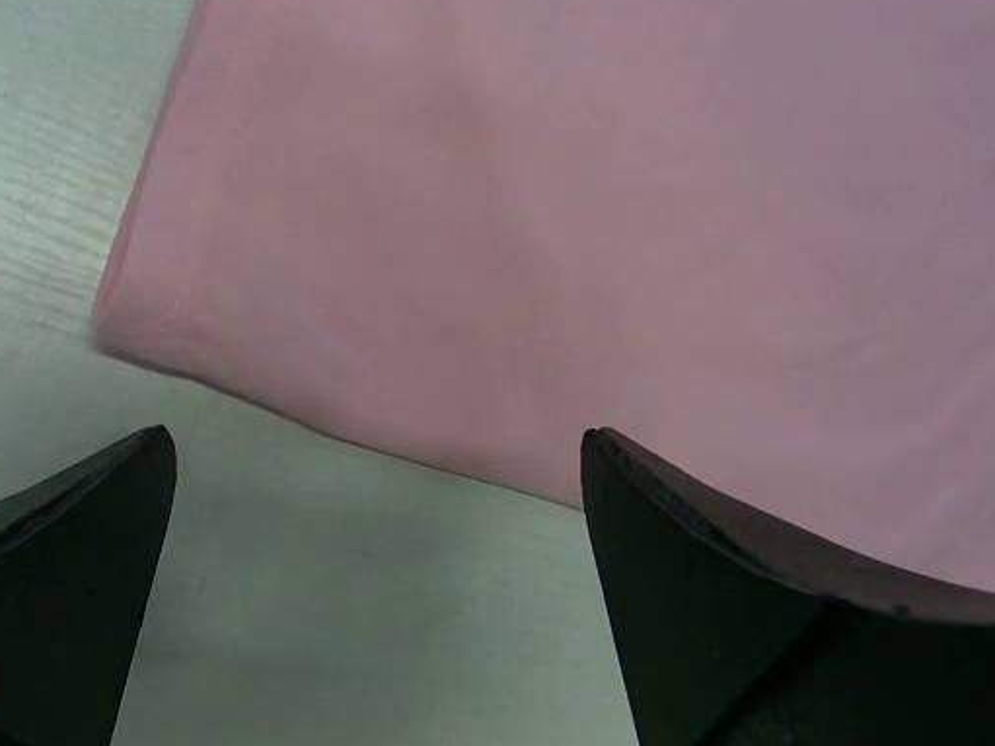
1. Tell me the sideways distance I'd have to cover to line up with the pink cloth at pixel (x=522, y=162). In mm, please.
35 mm right
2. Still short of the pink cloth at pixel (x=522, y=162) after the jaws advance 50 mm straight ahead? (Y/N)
Y
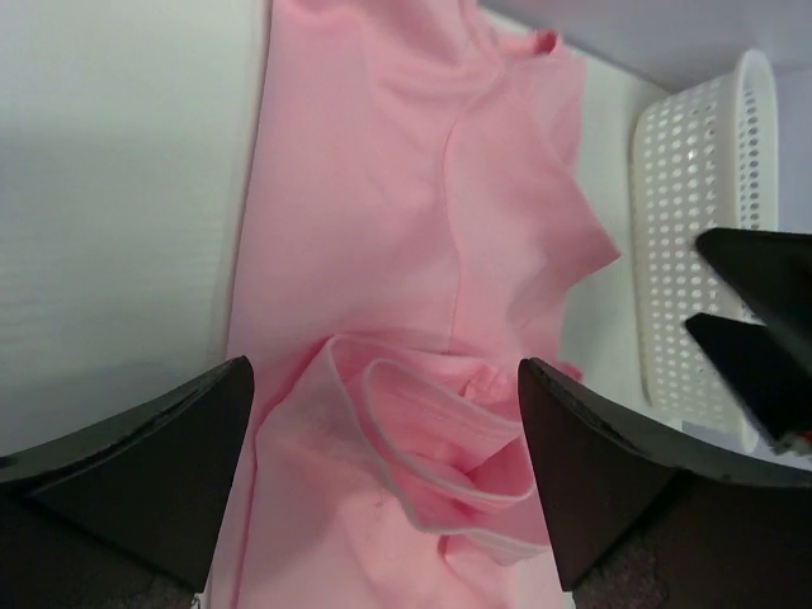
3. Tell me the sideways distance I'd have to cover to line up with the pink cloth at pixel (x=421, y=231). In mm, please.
12 mm right
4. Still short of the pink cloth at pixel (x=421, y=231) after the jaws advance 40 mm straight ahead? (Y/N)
Y
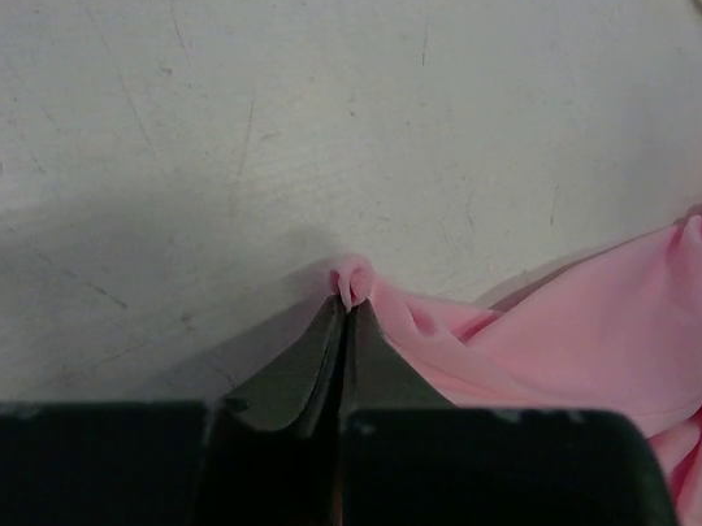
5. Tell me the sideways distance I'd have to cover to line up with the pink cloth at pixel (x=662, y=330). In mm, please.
162 mm right
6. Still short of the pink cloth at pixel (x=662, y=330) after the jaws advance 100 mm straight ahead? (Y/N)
N
